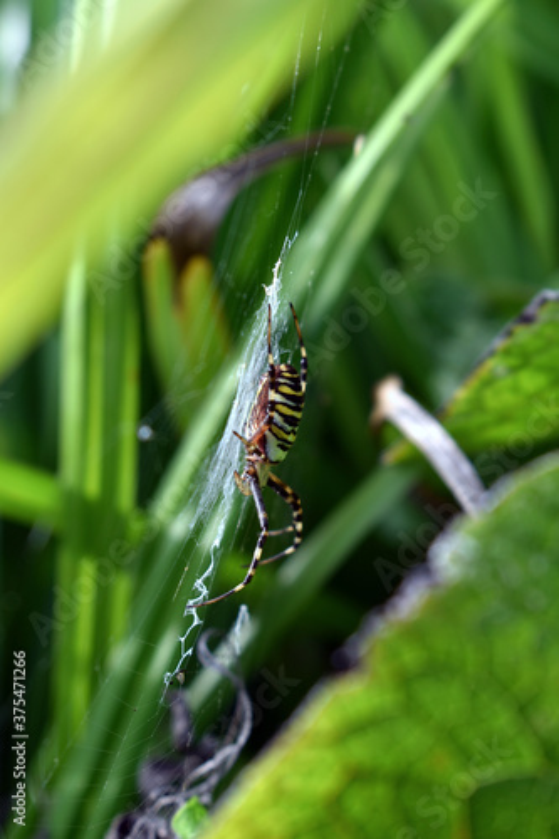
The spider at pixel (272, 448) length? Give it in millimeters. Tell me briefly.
Lengthwise, the spider at pixel (272, 448) comes in at around 36 mm.
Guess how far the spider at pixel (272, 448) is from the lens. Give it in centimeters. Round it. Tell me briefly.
From the viewpoint of this photo, the spider at pixel (272, 448) is 17 cm away.
